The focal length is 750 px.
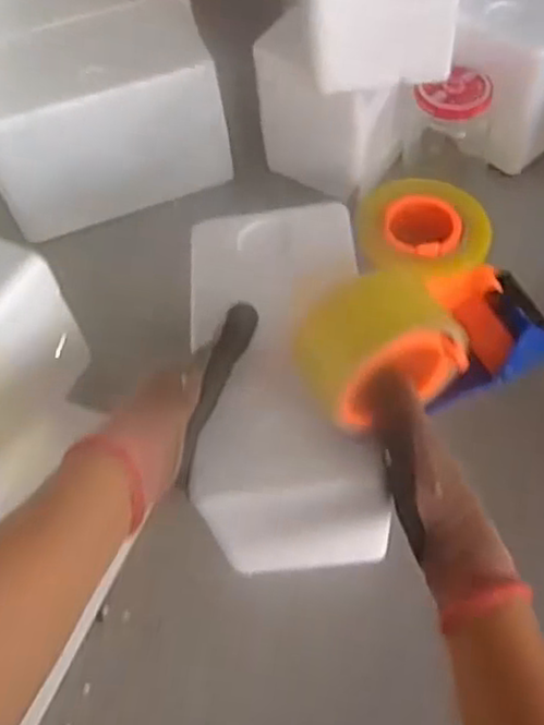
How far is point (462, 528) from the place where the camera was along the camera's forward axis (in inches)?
15.61

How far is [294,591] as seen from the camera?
1.849 feet

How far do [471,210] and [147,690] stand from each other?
0.484m

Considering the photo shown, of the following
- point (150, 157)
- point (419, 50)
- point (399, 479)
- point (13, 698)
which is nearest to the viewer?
point (13, 698)

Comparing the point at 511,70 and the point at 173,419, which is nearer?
the point at 173,419

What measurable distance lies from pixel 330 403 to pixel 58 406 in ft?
0.665

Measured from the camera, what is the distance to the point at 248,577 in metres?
0.570

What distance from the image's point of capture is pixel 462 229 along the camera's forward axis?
67.8cm

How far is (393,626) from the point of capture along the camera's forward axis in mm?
537

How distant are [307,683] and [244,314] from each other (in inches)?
10.16

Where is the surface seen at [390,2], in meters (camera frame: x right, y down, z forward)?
(0.090, -0.274, 0.549)

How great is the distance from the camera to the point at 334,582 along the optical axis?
0.558 meters

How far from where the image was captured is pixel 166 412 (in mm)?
428

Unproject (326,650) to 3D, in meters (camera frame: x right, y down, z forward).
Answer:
(0.039, 0.201, 0.539)

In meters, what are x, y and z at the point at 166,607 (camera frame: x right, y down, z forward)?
(-0.077, 0.180, 0.575)

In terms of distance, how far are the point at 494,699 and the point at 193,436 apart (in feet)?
0.682

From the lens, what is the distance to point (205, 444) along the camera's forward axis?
0.461 m

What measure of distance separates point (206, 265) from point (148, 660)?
0.931ft

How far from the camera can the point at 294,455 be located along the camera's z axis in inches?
18.51

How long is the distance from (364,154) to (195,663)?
46.5 centimetres

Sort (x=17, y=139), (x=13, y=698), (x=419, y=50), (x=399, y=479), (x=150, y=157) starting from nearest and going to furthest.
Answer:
(x=13, y=698) < (x=399, y=479) < (x=419, y=50) < (x=17, y=139) < (x=150, y=157)

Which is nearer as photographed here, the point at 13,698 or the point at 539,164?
the point at 13,698

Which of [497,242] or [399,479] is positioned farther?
[497,242]
